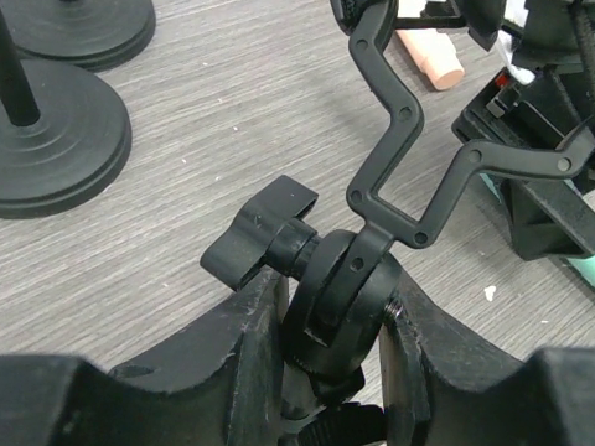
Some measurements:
The spot at (123, 145) to the spot at (241, 300), how far? Report lengths in cm. Tell me briefly.
Approximately 24.6cm.
The spot at (277, 302) to the spot at (299, 74), how far? Report lengths in cm. Tell me briefly.
Approximately 30.4cm.
The spot at (73, 221) to the spot at (167, 118), how far? Report lengths in cm. Tell me briefly.
Approximately 9.2cm.
Give me the range from the camera to the spot at (5, 136). Report lengths in cm. Tell me briefly.
That's 31.3cm.
Which is closest to the camera between the spot at (73, 221) and the spot at (299, 74)? Tell me briefly.
Should be the spot at (73, 221).
Could you estimate how far the spot at (277, 302) is from the camera? Report lengths in cm. Tell me briefly.
Its depth is about 12.2cm.
